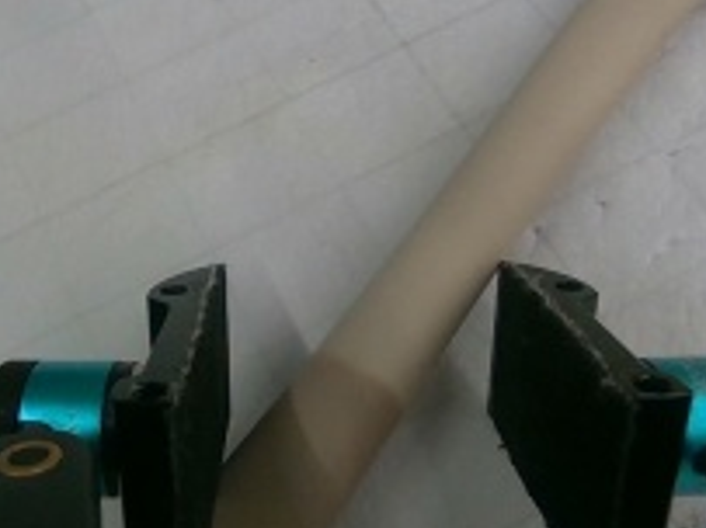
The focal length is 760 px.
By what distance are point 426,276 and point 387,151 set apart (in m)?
0.037

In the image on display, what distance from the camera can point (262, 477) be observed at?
9.4 centimetres

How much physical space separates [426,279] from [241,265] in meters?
0.036

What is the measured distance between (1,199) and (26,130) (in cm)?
1.5

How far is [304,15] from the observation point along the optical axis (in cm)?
14.3

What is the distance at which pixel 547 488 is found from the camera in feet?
0.264

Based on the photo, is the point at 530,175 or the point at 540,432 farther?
the point at 530,175

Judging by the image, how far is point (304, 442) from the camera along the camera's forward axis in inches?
3.86

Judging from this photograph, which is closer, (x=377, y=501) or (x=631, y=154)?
(x=377, y=501)

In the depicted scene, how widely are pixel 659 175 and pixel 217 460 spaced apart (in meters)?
0.084

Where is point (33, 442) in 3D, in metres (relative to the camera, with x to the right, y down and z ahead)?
(-0.028, 0.016, 0.063)

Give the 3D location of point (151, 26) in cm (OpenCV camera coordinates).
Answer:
(-3.9, -4.6, 14.5)

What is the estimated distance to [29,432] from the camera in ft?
0.213

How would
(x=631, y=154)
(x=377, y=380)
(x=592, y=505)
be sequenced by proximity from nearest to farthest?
(x=592, y=505), (x=377, y=380), (x=631, y=154)

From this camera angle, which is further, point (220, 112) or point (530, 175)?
point (220, 112)

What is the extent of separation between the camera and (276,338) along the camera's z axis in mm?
117

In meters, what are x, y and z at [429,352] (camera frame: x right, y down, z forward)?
(0.010, 0.012, 0.100)

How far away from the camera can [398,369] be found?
102 mm

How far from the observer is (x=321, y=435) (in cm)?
9.9

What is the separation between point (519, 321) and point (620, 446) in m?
0.023

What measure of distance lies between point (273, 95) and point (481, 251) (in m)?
0.055

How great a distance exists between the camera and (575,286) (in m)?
0.088

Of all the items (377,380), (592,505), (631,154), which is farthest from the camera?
(631,154)
